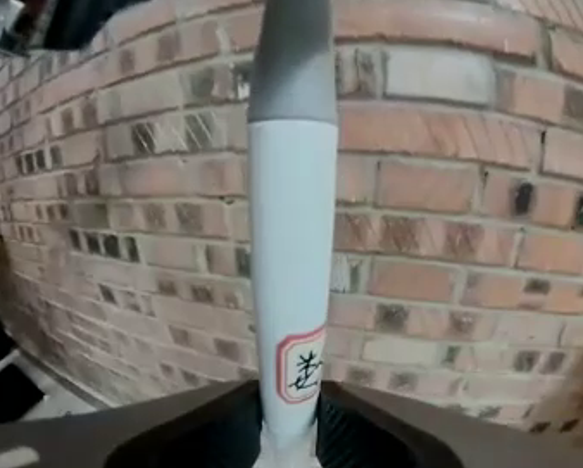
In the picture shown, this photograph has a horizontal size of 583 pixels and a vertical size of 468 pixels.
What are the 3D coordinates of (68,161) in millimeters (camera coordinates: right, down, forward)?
(-424, -146, 403)

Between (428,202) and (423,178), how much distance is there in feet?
0.091

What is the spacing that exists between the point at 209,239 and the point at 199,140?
136 mm

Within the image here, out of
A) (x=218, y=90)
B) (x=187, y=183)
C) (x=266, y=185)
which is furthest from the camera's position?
(x=187, y=183)

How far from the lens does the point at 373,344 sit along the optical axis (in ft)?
1.135

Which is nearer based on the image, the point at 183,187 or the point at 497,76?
the point at 497,76

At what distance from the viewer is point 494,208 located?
25.4cm

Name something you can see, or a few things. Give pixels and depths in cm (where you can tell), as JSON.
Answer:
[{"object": "brick wall", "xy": [526, 180], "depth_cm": 23.4}, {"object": "broom handle", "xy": [299, 197]}]

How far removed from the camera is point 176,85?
1.014ft

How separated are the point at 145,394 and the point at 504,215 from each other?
86.1cm

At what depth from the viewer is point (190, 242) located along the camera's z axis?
376 mm

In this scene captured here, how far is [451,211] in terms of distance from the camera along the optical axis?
269mm

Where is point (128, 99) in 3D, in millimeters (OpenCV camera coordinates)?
(-241, -205, 333)

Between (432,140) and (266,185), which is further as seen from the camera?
(432,140)

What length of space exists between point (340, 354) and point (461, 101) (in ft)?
1.195

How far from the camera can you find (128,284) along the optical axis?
0.447 meters

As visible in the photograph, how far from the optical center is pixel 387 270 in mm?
309

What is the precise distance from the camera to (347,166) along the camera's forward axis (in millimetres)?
287
